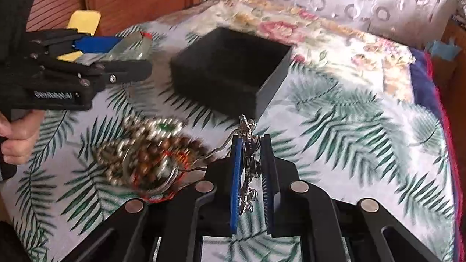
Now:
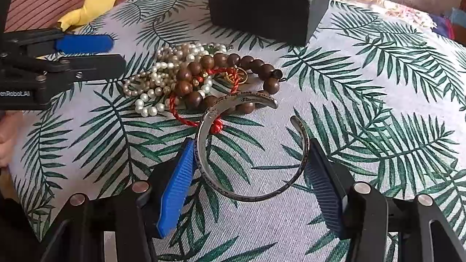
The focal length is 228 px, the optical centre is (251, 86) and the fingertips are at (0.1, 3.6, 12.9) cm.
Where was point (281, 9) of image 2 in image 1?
[231, 96]
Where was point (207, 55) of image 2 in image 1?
[164, 137]
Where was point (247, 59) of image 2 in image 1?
[196, 144]
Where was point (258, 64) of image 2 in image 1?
[204, 152]
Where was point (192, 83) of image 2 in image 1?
[150, 164]
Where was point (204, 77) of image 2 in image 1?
[160, 158]
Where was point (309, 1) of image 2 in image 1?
[256, 93]
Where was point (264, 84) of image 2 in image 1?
[207, 169]
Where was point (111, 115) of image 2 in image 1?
[87, 179]
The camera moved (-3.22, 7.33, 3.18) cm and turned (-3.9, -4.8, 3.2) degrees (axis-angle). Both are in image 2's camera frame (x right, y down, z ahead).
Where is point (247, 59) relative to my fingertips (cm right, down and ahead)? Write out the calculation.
Same point in image 1: (196, 144)
Lens distortion: small
Corrected for the turn = (196, 144) rotated by (3.9, 4.8, -3.2) degrees = (219, 129)
Disparity in y = 129 - 59 = 70 px
Pixels from centre = 129 - 86 = 43 px
Depth = (focal length * move down - pixels from centre * move ahead) / disparity = (228 * 7.33 - 43 * 3.18) / 70 = (1671.24 - 136.74) / 70 = 1534.5 / 70 = 21.9 cm
Right of the camera = (x - centre x) * depth / focal length = (247 - 251) * 21.9 / 228 = -0.4 cm
Down from the camera = (y - centre y) * depth / focal length = (59 - 86) * 21.9 / 228 = -2.6 cm
From the fingertips = (right, down, depth) - fingertips = (-0.4, -2.6, 21.9) - (0.1, 3.6, 12.9) = (-0.5, -6.2, 9.0) cm
Between the fingers? no
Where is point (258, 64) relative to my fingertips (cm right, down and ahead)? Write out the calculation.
Same point in image 1: (204, 152)
Lens distortion: small
Corrected for the turn = (204, 152) rotated by (3.9, 4.8, -3.2) degrees = (227, 137)
Disparity in y = 137 - 64 = 73 px
Pixels from centre = 137 - 86 = 51 px
Depth = (focal length * move down - pixels from centre * move ahead) / disparity = (228 * 7.33 - 51 * 3.18) / 73 = (1671.24 - 162.18) / 73 = 1509.06 / 73 = 20.7 cm
Right of the camera = (x - centre x) * depth / focal length = (258 - 251) * 20.7 / 228 = 0.6 cm
Down from the camera = (y - centre y) * depth / focal length = (64 - 86) * 20.7 / 228 = -2.0 cm
From the fingertips = (right, down, depth) - fingertips = (0.6, -2.0, 20.7) - (0.1, 3.6, 12.9) = (0.5, -5.6, 7.8) cm
Between the fingers? no
